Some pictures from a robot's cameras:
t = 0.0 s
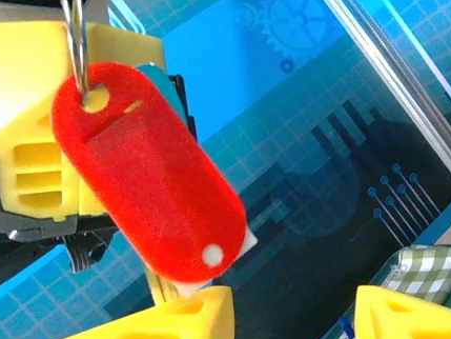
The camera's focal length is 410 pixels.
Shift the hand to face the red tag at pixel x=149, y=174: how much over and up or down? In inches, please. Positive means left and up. (1.0, 1.5)
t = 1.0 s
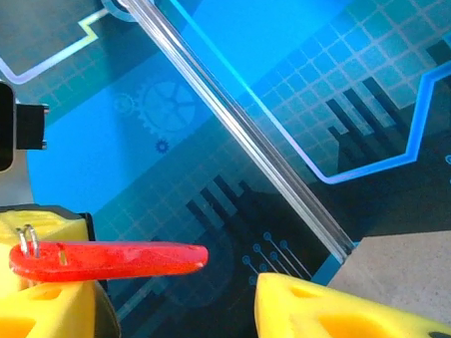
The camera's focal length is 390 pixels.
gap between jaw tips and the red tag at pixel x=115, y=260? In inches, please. 0.7
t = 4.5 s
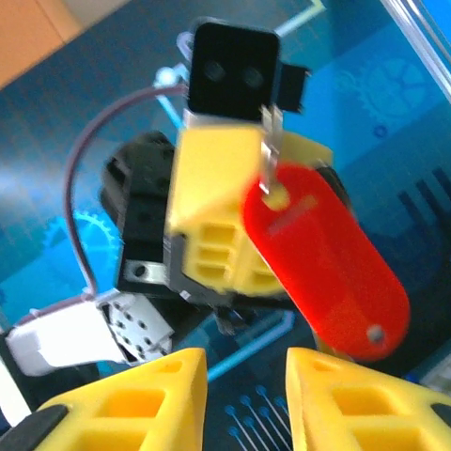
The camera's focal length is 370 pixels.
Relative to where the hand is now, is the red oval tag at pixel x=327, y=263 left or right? right
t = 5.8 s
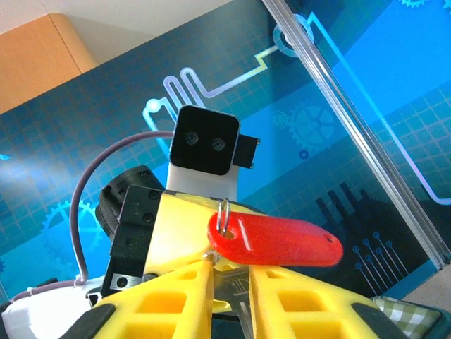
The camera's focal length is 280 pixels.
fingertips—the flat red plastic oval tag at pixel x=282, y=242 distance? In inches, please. 0.8
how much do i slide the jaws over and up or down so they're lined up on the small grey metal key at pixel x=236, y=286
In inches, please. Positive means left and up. (-0.1, -0.5)
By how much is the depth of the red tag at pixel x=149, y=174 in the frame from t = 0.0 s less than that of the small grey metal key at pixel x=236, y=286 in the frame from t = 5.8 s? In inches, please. 1.2
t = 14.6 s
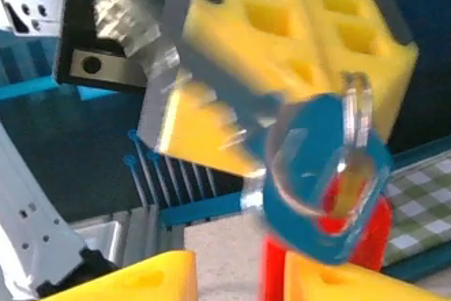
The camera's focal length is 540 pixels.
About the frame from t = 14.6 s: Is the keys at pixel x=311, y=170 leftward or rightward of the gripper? right
